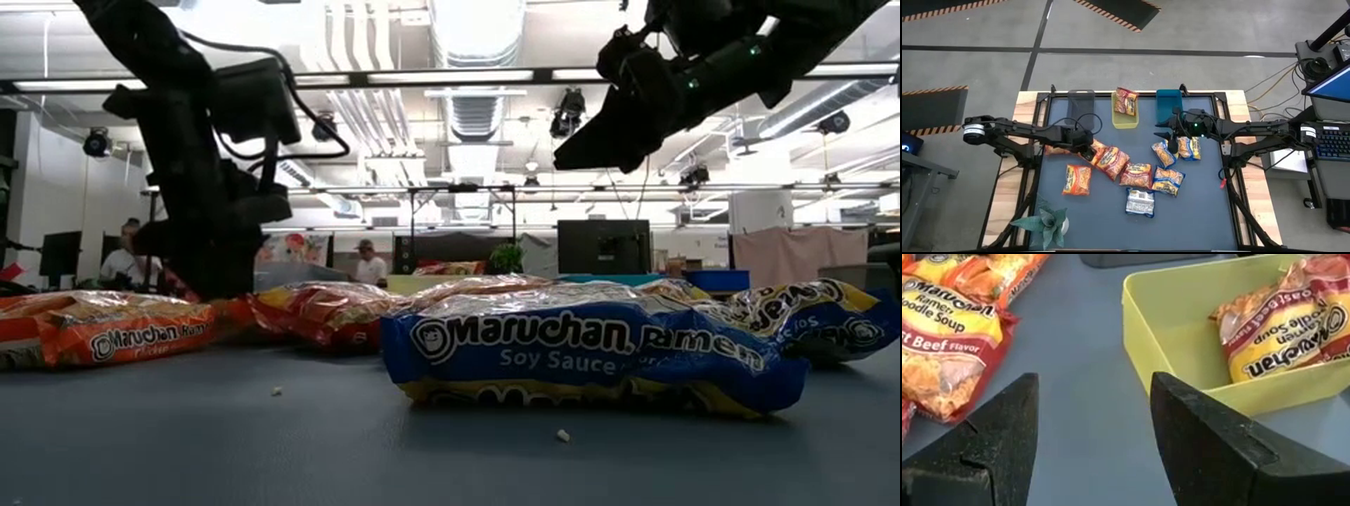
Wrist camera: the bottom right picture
<question>How far ahead along the tool axis is the red roast-beef packet at (922, 336) from the TCP in cm?</question>
<answer>~18.1 cm</answer>
<question>Tell me the sideways distance I'd have to cover to line up with the red roast-beef packet at (922, 336). I need it in cm.</question>
<answer>Left 12.4 cm</answer>
